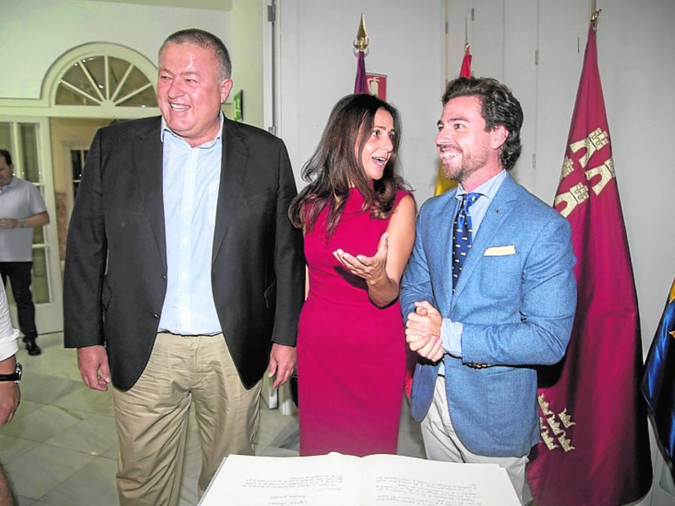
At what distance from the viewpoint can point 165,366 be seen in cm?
174

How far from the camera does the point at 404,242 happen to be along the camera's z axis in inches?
70.2

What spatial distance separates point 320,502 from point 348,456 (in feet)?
0.44

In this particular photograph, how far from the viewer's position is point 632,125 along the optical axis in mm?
2186

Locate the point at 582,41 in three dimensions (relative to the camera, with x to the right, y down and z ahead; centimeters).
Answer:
(119, -103, 241)

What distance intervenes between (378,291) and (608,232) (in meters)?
1.15

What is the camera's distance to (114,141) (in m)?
1.75

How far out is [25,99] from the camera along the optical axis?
490 centimetres

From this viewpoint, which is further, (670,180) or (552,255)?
(670,180)

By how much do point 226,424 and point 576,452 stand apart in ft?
5.29

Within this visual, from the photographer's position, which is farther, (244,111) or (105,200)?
(244,111)

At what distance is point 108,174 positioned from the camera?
171 centimetres

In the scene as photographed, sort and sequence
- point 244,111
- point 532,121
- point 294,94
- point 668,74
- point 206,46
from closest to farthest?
point 206,46
point 668,74
point 532,121
point 294,94
point 244,111

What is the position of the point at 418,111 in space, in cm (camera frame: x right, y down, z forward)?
(59, -103, 362)

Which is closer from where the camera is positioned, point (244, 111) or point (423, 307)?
point (423, 307)

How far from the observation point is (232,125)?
1825 millimetres

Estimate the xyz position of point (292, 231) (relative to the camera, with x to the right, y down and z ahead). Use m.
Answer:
(-0.17, -0.08, 1.90)

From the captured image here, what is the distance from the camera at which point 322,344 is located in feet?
6.15

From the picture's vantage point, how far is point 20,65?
484 cm

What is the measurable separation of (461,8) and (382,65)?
63 centimetres

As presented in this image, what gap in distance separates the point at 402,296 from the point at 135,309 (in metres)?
0.92

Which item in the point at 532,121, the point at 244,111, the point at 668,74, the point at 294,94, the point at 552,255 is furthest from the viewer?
the point at 244,111

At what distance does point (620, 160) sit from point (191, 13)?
4.68m
